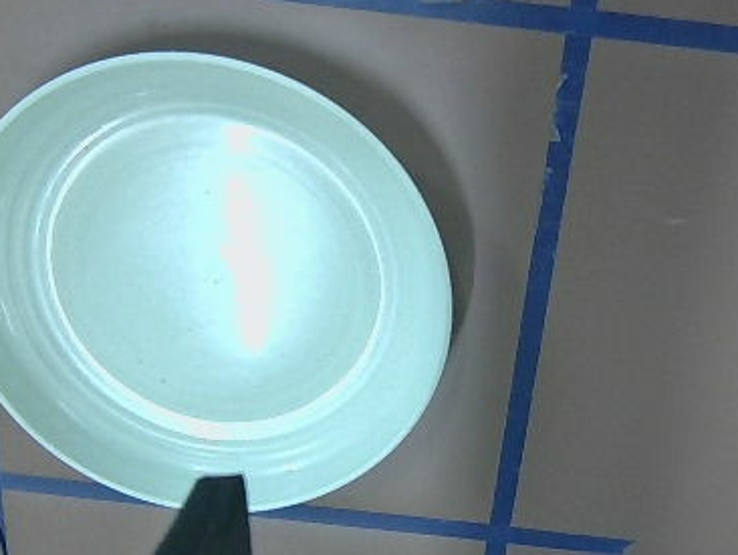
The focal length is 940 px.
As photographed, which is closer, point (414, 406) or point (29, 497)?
point (414, 406)

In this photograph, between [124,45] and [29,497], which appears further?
[29,497]

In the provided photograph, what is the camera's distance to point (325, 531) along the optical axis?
44.8 centimetres

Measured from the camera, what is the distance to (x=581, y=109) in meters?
0.354

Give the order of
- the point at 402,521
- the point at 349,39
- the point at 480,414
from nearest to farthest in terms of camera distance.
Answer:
1. the point at 349,39
2. the point at 480,414
3. the point at 402,521

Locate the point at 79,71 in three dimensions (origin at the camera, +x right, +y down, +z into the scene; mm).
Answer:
(-102, -73, 344)

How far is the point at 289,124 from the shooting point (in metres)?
0.358

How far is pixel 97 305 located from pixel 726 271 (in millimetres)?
259

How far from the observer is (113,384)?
1.367ft

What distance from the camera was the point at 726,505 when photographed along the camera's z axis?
1.370 ft

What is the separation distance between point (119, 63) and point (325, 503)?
0.713ft

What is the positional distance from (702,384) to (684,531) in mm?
79

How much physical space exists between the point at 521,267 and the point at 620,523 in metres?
0.137

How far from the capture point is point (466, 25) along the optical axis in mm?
346

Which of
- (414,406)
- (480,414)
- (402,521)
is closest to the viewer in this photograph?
(414,406)

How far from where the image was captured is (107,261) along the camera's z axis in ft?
1.295

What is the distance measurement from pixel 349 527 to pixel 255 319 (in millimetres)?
116

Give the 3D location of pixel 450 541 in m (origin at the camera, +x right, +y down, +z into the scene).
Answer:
(0.038, 0.124, 0.442)

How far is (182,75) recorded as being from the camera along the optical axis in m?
0.347

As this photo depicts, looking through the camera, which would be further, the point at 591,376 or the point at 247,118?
the point at 591,376

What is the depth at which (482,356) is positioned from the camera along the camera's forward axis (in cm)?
40.1

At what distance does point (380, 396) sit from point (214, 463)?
8.2 cm

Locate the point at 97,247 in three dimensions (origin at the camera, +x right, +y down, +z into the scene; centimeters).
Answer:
(-10.9, -1.2, 39.3)
